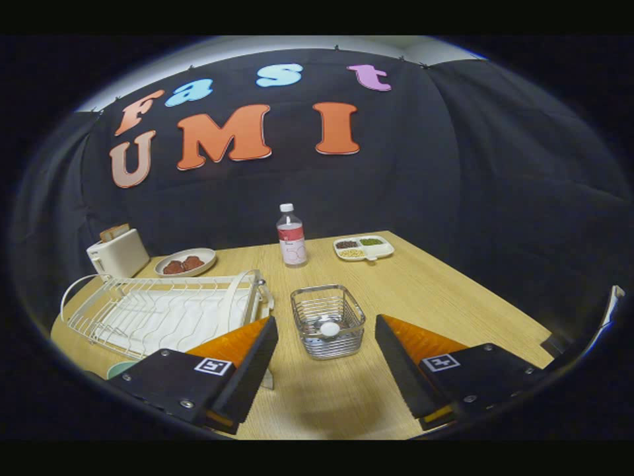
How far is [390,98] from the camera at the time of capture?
61.6 cm

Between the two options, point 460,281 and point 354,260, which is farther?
point 354,260

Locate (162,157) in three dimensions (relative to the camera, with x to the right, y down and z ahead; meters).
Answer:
(-0.557, -0.343, 0.581)

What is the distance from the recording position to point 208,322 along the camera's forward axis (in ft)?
1.034

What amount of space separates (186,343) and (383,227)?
0.725 metres

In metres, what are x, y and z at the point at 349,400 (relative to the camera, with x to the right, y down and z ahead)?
(0.036, 0.207, 0.174)

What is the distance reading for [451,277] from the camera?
0.400 m

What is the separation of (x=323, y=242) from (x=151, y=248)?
2.238 feet

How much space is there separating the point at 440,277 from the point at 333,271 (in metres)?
0.248

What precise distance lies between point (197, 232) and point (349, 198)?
553 millimetres

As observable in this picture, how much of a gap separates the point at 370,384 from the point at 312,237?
0.597 meters

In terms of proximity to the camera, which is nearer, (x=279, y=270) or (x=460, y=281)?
(x=460, y=281)

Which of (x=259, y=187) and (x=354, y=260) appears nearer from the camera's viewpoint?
(x=354, y=260)

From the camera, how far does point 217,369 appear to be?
68 millimetres

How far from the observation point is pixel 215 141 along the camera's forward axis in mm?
600

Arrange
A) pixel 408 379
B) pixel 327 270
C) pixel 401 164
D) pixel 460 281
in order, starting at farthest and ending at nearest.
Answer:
pixel 401 164, pixel 327 270, pixel 460 281, pixel 408 379

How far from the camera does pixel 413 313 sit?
0.313m

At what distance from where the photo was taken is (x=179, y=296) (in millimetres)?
397

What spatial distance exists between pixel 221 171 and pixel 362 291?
1.960 feet

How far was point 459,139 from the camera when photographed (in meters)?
0.655

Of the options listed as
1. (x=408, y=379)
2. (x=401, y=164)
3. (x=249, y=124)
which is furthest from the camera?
(x=401, y=164)

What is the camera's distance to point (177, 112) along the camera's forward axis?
53.1 centimetres

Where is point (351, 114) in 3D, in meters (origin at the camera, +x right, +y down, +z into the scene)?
(0.119, -0.495, 0.630)
